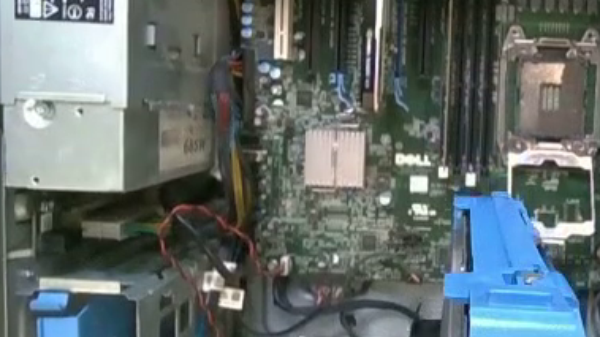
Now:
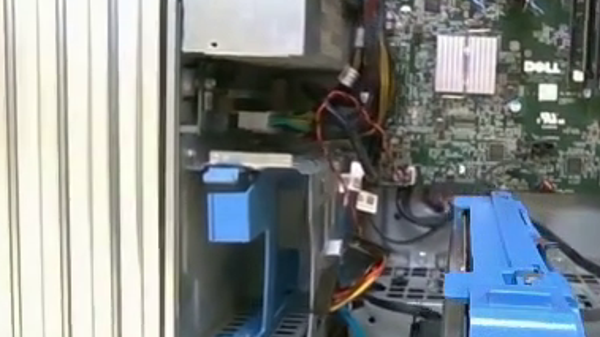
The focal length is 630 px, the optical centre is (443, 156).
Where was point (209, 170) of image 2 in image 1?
[39, 296]
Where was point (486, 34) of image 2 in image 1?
[355, 128]
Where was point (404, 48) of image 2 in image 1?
[277, 141]
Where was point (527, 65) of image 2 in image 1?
[399, 158]
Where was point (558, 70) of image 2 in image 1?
[428, 162]
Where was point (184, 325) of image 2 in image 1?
out of view
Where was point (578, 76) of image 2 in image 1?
[446, 171]
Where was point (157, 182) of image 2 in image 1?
out of view
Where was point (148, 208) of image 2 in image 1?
out of view
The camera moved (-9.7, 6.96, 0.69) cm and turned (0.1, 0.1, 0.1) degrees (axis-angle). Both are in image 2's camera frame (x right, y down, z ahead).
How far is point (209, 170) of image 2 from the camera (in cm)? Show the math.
Match in image 1: (39, 296)
Lens distortion: too large to triangulate
Depth ≈ 32.6 cm
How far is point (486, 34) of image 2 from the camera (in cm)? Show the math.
Match in image 1: (355, 128)
Lens distortion: small
Without the rotation = (355, 128) rotated by (-0.1, -0.1, -0.1) degrees = (354, 129)
Parallax in x = 354 - 486 = -132 px
Pixels from centre = 354 - 443 = -89 px
Depth = (focal length * move right - pixels from centre * move ahead) / parallax = (630 * (-9.7) - (-89) * 0.69) / (-132) = (-6111 - (-61.41)) / (-132) = -6049.59 / (-132) = 45.8 cm
